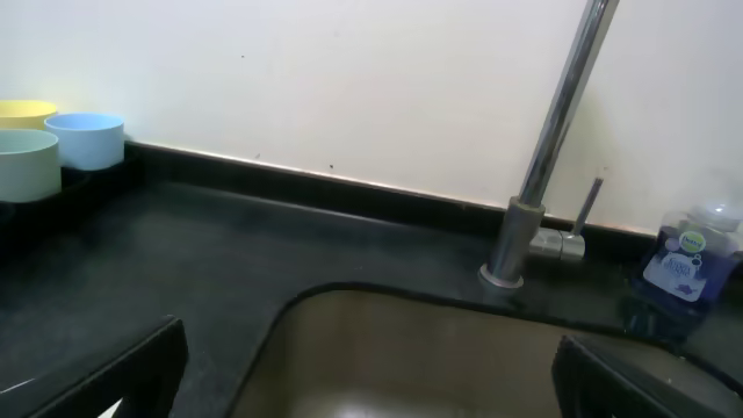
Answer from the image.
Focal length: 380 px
Prompt: A cursor meant for the faucet at (546, 151) was placed on the blue bottle at (691, 261) by mistake. Which direction, as seen in this photo, corrects it: right or left?
Response: left

Prompt: Which side of the faucet at (546, 151), right or left in the camera view, faces away from the blue bottle at (691, 261)?
Response: left

